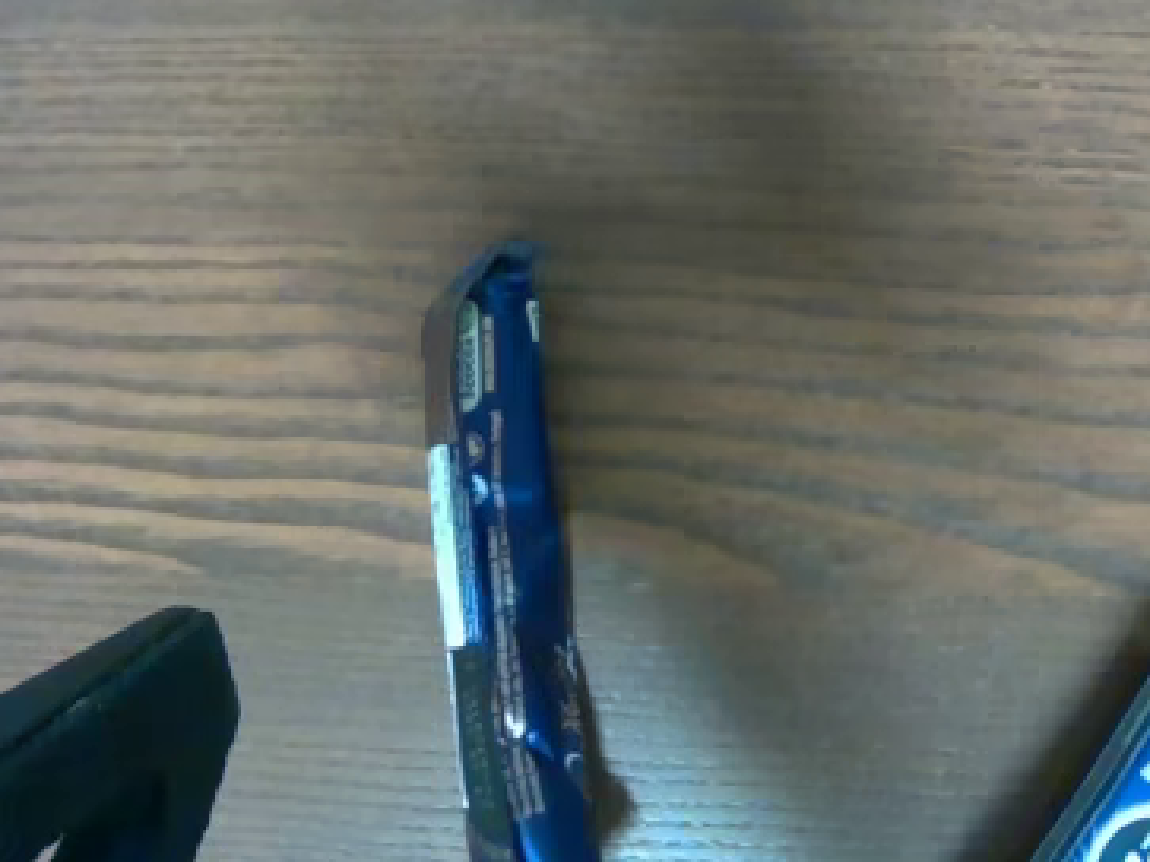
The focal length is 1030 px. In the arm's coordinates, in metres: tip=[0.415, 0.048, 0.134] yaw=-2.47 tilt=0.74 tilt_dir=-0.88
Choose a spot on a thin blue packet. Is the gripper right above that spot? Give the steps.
Thin blue packet: at (502, 559)
Spot straight below the gripper: (698, 634)
Error right in the image ≈ -0.039 m
Error up in the image ≈ 0.015 m
Image right, in the arm's axes = (cos(yaw), sin(yaw)) = (cos(-2.47), sin(-2.47)) = (-0.783, -0.622)
Image up, in the arm's axes = (-sin(yaw), cos(yaw)) = (0.622, -0.783)
Move = error right × image right + error up × image up = -0.039 × (-0.783, -0.622) + 0.015 × (0.622, -0.783) = (0.040, 0.013) m
Goal = tip + move = (0.415, 0.048) + (0.040, 0.013) = (0.455, 0.061) m
Distance to move = √(0.040² + 0.013²) = 0.042 m
Lined up (within 0.02 m)? 0.042 ≥ 0.02, so no
